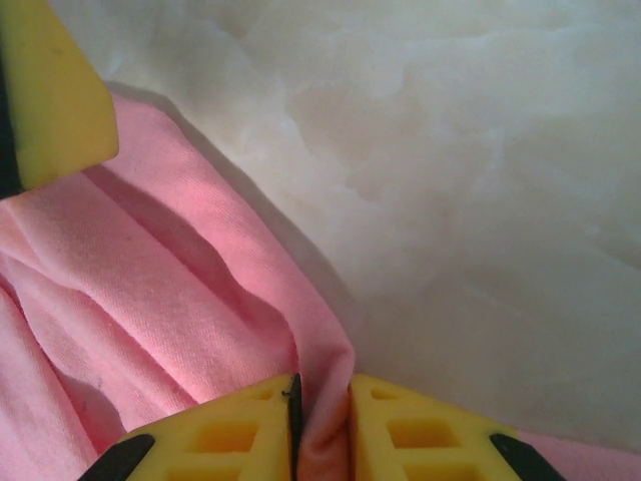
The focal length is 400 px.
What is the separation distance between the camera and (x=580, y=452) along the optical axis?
0.258 ft

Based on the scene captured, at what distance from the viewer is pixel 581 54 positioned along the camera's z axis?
7.9cm

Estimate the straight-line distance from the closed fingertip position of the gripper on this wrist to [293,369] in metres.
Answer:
0.009

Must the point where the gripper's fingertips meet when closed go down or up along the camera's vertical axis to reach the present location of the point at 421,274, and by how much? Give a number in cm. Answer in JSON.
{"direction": "up", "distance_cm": 2.9}

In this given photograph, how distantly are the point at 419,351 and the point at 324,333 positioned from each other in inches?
0.87

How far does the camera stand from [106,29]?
123mm

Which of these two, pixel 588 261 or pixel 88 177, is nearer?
pixel 588 261

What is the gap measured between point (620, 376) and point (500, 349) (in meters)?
0.022

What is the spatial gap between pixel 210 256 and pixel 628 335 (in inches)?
3.76

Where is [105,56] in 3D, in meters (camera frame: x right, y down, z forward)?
(-0.068, -0.059, 0.123)

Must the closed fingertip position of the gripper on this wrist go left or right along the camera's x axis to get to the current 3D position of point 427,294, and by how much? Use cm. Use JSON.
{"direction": "right", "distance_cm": 2.3}

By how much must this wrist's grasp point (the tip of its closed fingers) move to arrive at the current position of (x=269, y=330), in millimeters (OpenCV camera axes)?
(-13, -14, 7)

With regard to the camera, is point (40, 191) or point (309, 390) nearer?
point (309, 390)

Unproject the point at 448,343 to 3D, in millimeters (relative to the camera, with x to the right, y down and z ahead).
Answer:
(28, 22, 88)

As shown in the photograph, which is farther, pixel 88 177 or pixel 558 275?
pixel 88 177

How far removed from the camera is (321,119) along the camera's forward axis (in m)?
0.098

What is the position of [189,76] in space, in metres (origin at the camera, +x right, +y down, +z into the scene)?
(-0.037, -0.048, 0.112)

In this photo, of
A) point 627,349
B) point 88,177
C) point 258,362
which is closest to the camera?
point 627,349

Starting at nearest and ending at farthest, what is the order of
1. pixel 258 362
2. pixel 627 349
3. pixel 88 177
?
pixel 627 349 < pixel 258 362 < pixel 88 177

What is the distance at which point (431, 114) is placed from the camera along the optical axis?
8.9 centimetres

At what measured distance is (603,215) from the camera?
7.7cm

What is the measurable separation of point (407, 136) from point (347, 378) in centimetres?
5.7

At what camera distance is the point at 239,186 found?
0.347 ft

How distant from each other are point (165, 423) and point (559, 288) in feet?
0.262

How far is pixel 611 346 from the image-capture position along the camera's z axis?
0.077m

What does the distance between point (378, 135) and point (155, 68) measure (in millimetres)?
72

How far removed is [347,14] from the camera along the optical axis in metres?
0.096
